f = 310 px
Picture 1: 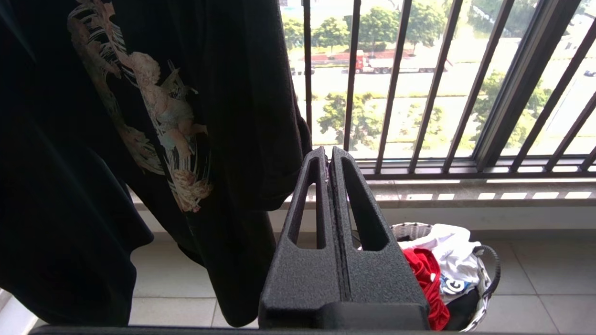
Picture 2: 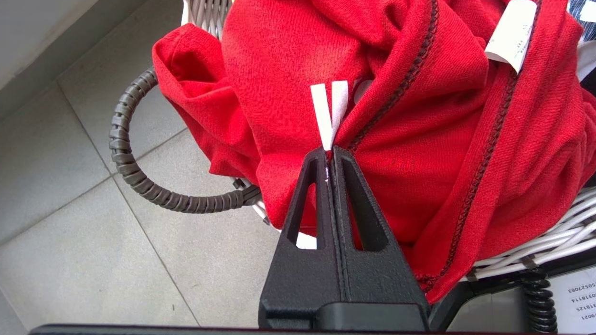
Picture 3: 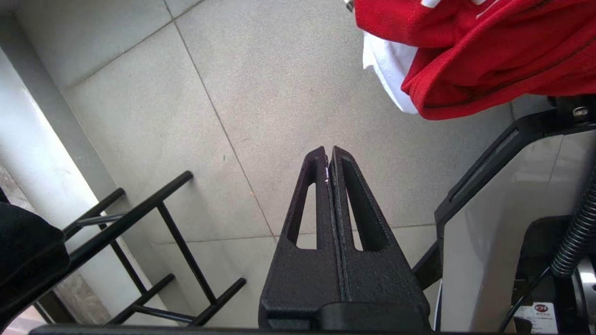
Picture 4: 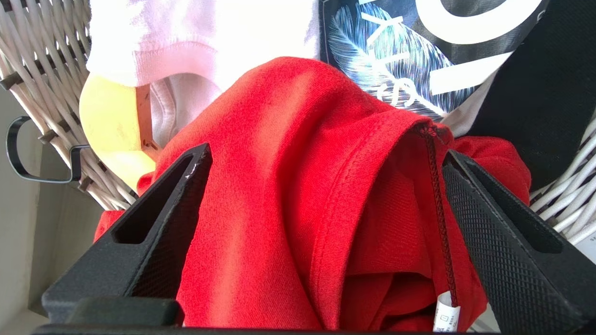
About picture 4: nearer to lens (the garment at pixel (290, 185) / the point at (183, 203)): point at (183, 203)
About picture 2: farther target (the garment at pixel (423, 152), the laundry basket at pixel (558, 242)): laundry basket
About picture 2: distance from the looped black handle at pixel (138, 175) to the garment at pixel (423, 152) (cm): 17.3
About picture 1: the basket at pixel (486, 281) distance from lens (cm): 81.5
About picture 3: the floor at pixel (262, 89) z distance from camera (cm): 68.9
